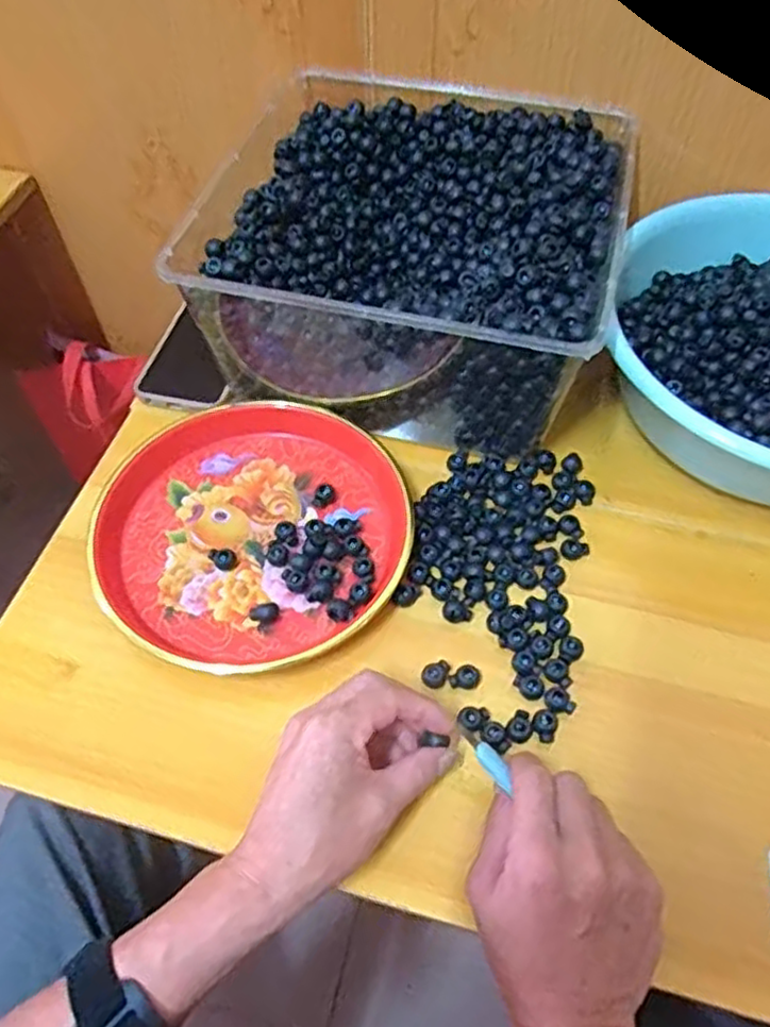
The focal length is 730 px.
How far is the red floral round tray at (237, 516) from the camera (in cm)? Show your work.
Edge pixels: (88, 538), (412, 538)
Physical span ≈ 23.3 cm
Span in pixels = 412 − 88 = 324 px
Distance from the camera = focal length × physical span / span in pixels = 730 × 23.3 / 324 = 52.5 cm
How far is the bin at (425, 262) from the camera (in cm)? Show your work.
Edge pixels: (161, 250), (607, 323)
Physical span ≈ 36.8 cm
Span in pixels = √((607 − 161)² + (323 − 250)²) = 452 px
Distance from the camera = focal length × physical span / span in pixels = 730 × 36.8 / 452 = 59.4 cm
